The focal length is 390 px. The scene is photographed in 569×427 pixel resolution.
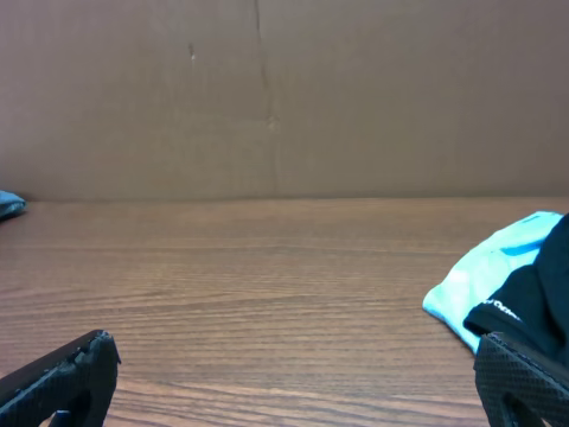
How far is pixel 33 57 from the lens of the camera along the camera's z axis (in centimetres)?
59.6

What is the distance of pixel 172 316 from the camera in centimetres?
40.1

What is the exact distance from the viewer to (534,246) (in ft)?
1.425

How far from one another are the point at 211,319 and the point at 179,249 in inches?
6.34

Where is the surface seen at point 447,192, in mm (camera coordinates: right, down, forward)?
(262, -33, 610)

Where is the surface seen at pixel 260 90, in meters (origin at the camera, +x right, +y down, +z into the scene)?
(-0.036, -0.182, 0.572)

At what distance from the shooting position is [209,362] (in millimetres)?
340

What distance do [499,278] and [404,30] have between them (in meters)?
0.339

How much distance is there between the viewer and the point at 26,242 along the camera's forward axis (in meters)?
0.580

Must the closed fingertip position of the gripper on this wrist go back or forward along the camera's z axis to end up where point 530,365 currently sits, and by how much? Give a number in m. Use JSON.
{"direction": "back", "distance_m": 0.022}

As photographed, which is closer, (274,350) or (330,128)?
(274,350)

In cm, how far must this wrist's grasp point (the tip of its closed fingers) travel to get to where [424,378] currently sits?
25.4

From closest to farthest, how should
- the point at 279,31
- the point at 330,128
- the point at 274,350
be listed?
the point at 274,350 < the point at 279,31 < the point at 330,128

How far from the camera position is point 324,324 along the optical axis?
0.370 metres

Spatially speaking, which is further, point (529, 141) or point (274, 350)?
point (529, 141)

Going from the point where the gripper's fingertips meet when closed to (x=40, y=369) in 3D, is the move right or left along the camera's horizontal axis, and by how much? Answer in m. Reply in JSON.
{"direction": "left", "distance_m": 0.047}

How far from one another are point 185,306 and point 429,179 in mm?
415

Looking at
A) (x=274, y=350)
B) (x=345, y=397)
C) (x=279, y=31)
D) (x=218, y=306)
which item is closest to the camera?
(x=345, y=397)

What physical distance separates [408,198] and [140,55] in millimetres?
462

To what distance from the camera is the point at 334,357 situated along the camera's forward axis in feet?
1.086

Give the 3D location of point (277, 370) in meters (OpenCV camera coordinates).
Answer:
(-0.005, 0.133, 0.325)

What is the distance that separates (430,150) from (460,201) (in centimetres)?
9.1

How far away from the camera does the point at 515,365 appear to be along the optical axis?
7.7 centimetres

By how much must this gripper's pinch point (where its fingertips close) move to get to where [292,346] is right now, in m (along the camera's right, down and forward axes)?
(0.005, 0.086, 0.252)

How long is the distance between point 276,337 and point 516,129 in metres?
0.460

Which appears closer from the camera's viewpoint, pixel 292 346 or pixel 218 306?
pixel 292 346

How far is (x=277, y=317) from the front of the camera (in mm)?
385
